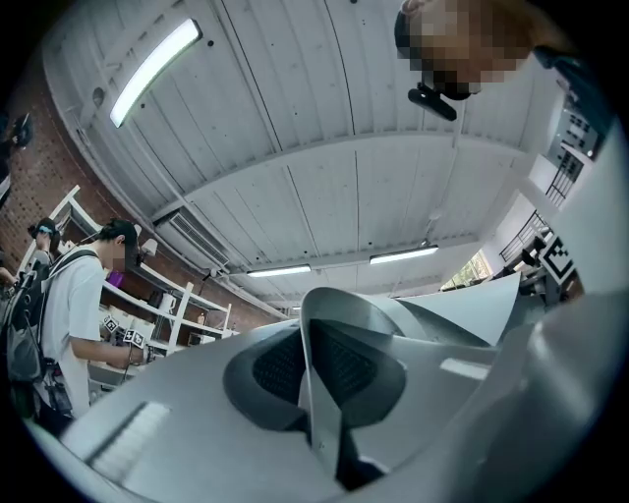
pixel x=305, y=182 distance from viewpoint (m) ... 1.641
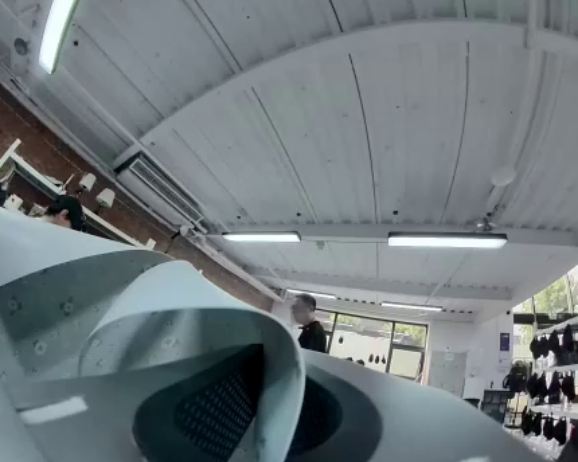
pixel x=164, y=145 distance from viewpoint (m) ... 2.062
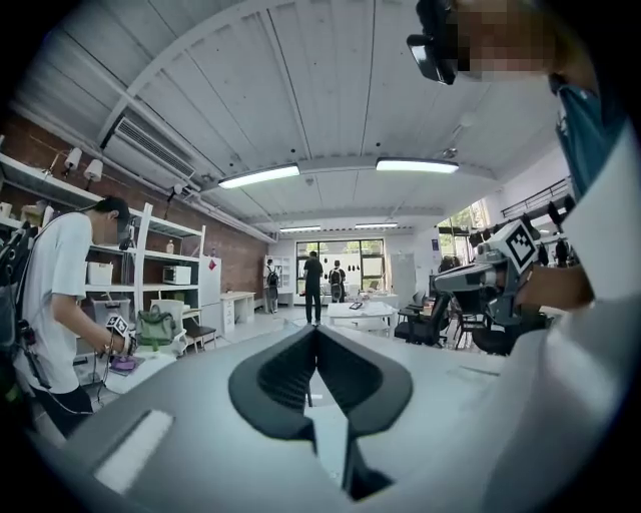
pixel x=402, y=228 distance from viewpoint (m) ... 5.331
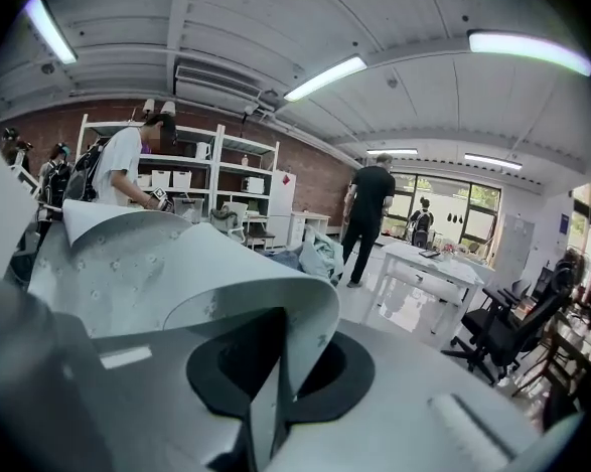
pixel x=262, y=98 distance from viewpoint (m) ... 2.209
